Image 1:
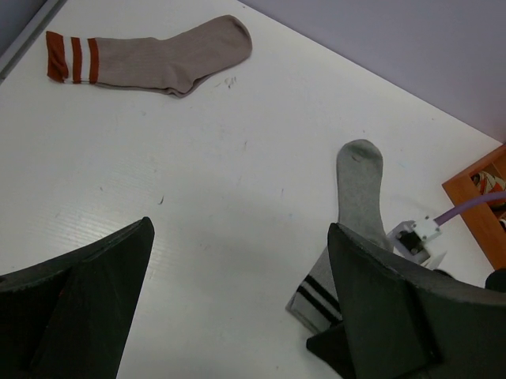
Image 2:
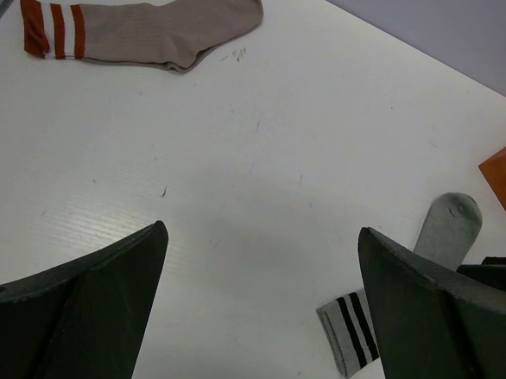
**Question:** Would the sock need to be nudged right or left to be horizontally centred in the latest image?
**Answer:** right

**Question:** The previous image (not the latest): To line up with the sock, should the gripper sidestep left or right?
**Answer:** left

